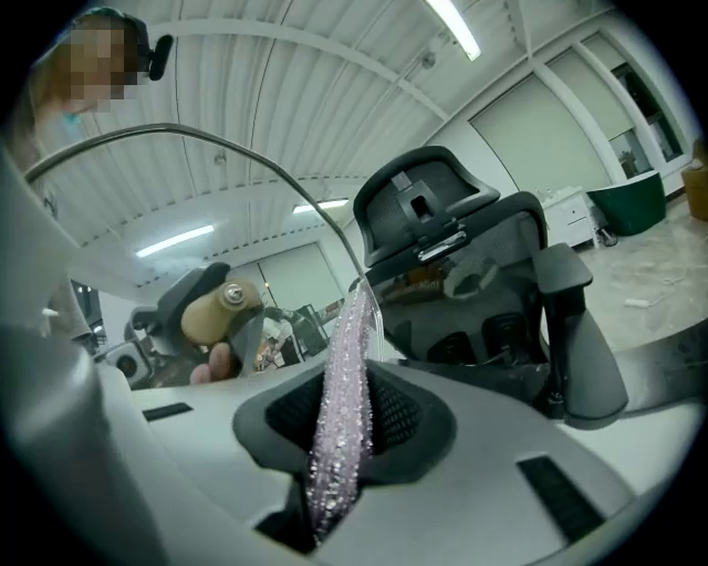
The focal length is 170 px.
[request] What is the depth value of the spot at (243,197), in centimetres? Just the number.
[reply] 196.3
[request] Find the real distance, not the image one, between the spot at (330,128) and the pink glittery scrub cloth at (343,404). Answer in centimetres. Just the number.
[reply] 258.6
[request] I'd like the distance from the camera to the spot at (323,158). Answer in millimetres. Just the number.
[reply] 2205
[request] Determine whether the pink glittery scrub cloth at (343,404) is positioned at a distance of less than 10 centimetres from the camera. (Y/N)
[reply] Y
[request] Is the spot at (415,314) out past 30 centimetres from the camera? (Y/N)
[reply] Y
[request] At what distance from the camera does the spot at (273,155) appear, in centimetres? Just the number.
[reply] 172.1
